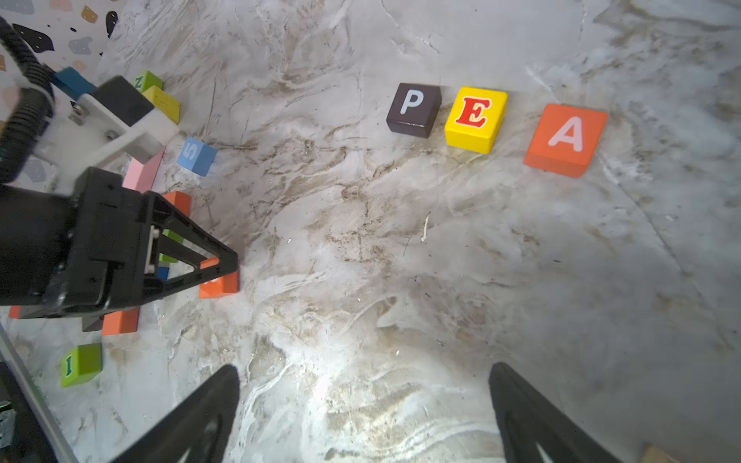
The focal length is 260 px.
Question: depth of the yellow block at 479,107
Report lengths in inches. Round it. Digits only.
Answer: 6

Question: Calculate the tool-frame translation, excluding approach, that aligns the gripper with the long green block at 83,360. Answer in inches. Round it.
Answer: left 11, down 5

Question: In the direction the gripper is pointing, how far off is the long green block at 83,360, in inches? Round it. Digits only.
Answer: 4

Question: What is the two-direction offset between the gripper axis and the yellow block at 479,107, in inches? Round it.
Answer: right 3, up 3

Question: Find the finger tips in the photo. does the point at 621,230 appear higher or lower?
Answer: higher

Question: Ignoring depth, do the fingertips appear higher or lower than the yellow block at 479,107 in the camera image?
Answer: lower

